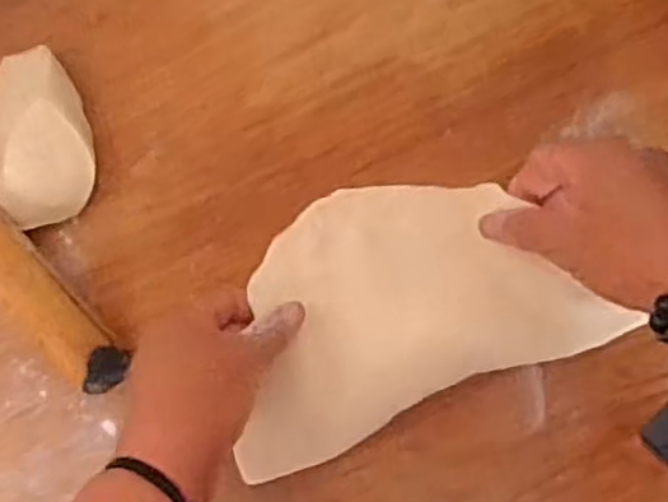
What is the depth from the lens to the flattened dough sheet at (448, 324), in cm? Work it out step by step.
Opposite edges: (244, 481), (641, 313)
Physical span across the line of sight ≈ 23.3 cm
Span in the image = √((641 − 244)² + (481 − 313)²) = 431 px
Focal length ≈ 860 px
Depth = focal length × physical span / span in the image = 860 × 23.3 / 431 = 46.5 cm
